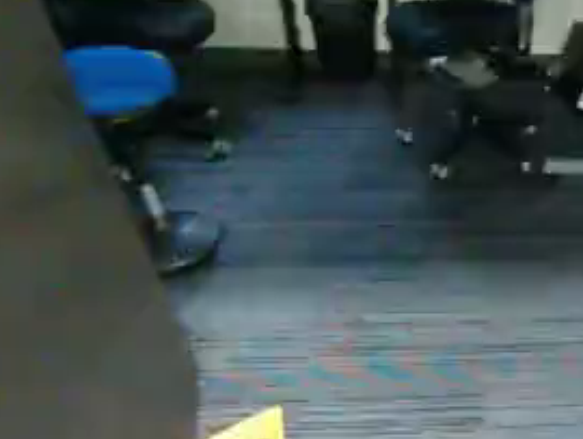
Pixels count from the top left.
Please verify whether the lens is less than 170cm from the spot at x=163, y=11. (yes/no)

no

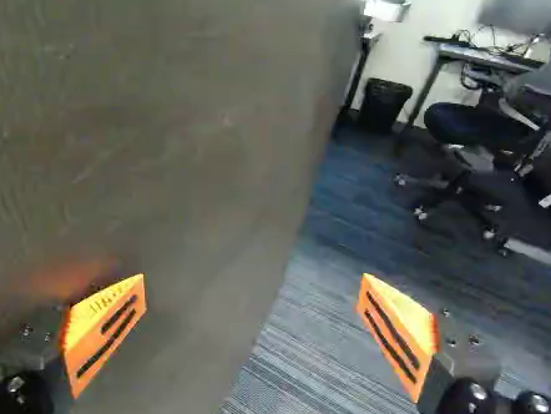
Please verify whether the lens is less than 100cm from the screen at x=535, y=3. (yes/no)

no

